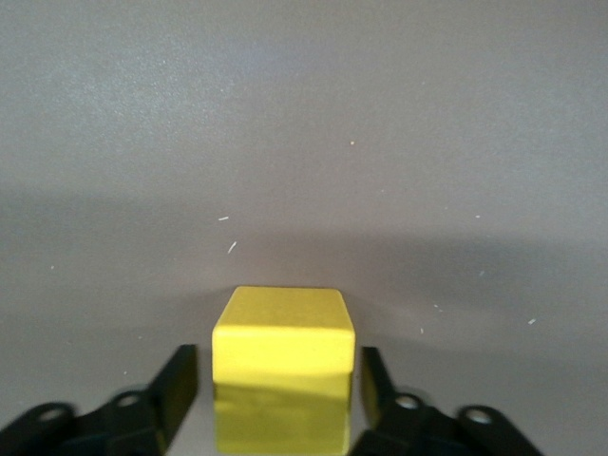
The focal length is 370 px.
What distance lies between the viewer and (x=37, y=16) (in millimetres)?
154

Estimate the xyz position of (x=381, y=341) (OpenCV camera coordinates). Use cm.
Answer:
(3.5, 5.3, 17.2)

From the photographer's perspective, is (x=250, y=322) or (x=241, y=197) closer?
(x=250, y=322)

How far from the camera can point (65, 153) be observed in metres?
0.161

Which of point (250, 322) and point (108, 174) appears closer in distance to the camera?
point (250, 322)

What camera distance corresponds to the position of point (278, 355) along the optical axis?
11.5 cm

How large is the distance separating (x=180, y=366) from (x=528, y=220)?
0.159 m

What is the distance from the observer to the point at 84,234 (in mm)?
166

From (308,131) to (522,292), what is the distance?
0.123 m

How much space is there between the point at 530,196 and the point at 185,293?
0.162 meters

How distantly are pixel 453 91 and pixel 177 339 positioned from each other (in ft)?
0.549

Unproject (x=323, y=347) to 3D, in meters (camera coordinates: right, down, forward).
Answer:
(0.005, 0.037, 0.116)

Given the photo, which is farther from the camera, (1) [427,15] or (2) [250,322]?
(1) [427,15]

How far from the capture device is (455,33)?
153mm

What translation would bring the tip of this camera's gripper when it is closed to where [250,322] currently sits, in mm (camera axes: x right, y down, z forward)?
(-8, -29, -43)

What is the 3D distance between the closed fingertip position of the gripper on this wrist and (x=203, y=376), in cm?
4.2

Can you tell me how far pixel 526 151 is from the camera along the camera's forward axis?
0.524 ft

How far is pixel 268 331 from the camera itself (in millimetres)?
116

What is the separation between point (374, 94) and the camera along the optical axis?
0.515 ft

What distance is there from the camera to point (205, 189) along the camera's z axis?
163mm

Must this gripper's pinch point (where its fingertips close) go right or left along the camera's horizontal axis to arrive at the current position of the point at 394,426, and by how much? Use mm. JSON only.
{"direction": "right", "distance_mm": 35}

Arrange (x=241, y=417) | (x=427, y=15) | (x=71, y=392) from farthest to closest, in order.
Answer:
(x=71, y=392)
(x=427, y=15)
(x=241, y=417)

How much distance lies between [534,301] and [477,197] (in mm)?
57

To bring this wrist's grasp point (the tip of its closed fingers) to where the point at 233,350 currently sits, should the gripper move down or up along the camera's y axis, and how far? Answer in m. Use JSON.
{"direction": "up", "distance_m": 0.022}

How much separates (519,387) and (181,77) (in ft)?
0.691

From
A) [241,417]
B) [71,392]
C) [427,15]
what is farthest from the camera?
[71,392]

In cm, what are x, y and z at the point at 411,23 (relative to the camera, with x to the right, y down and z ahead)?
(4.4, -8.6, 15.3)
